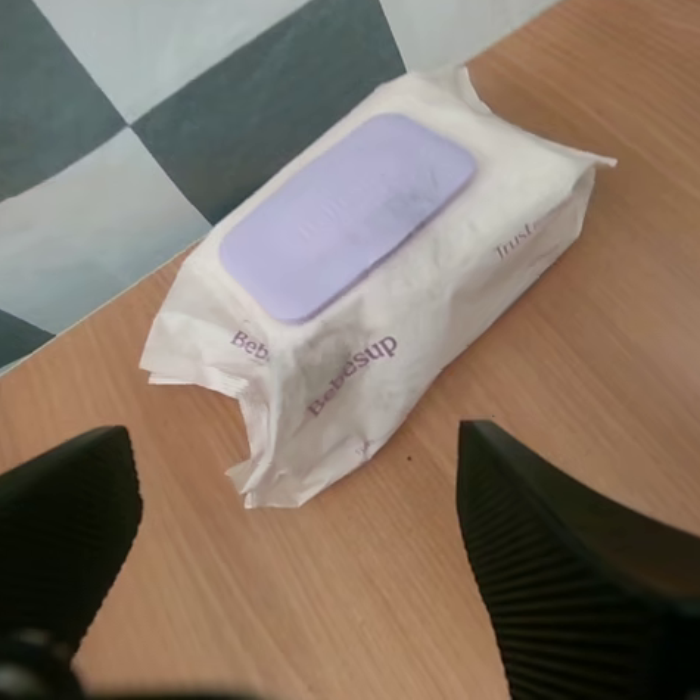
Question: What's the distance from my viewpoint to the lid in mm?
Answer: around 240 millimetres

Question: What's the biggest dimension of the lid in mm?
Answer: around 110 millimetres

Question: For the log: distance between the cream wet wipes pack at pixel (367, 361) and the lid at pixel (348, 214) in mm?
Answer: around 62 millimetres

